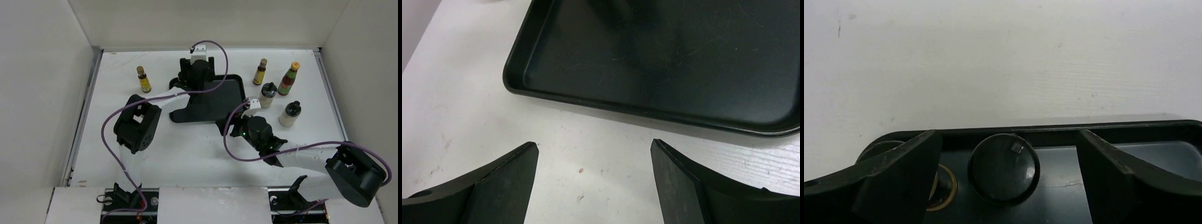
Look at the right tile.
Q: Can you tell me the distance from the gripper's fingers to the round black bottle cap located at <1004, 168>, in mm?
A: The fingertips are 18 mm from the round black bottle cap located at <1004, 168>.
